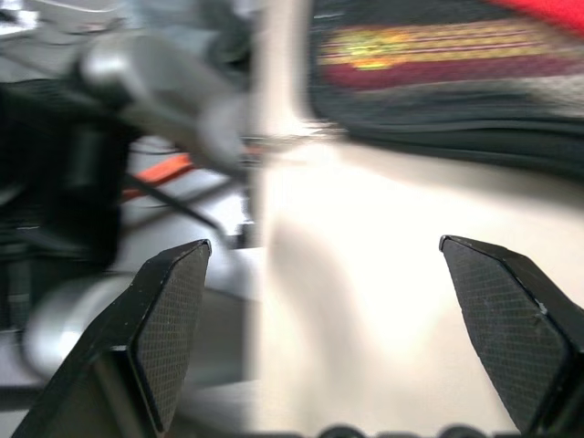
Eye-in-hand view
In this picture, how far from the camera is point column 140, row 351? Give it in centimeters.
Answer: 6.1 centimeters
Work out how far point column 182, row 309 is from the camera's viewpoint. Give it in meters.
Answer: 0.081 meters
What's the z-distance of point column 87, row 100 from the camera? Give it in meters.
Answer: 0.289 meters
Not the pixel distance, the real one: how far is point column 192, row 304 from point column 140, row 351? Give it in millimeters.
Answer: 28 millimeters
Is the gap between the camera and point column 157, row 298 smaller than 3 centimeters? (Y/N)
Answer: N
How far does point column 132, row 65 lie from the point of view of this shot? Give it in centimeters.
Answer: 29.5 centimeters
